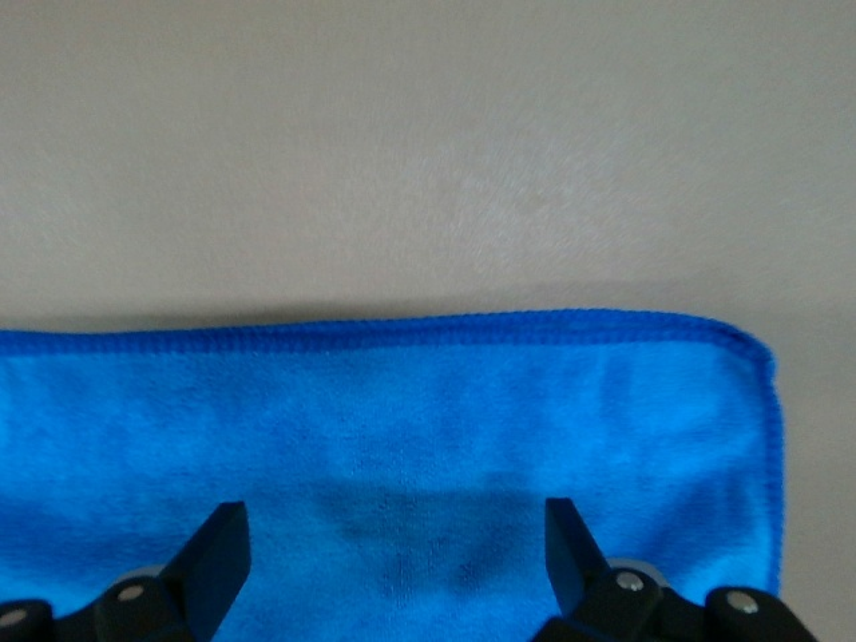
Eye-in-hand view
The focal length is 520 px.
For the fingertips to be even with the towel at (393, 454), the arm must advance 0.007m.
